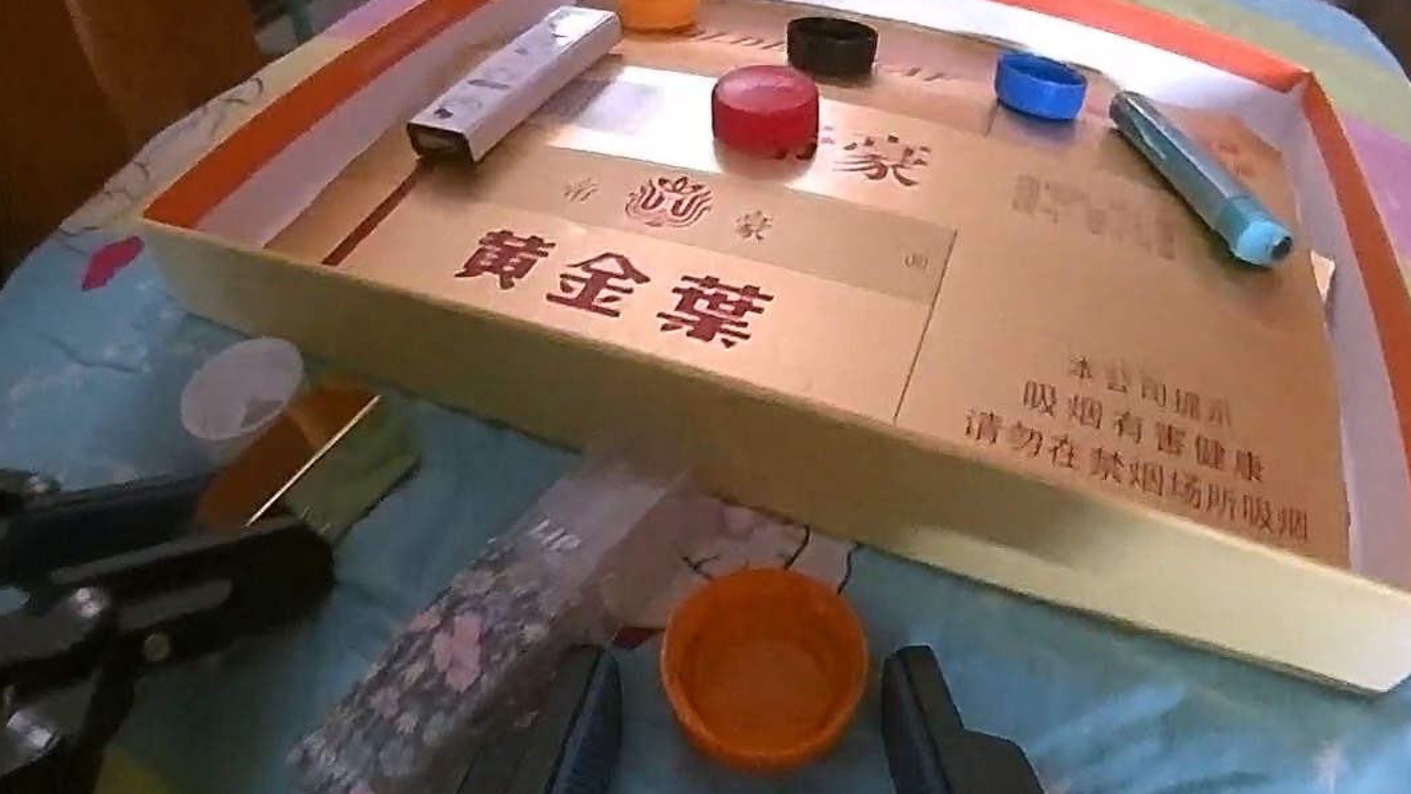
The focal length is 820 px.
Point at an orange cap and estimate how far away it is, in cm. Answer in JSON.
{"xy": [761, 657], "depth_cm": 12.6}
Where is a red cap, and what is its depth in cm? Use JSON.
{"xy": [761, 105], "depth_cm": 20.2}
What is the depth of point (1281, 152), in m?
0.230
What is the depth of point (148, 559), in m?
0.099
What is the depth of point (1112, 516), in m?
0.111
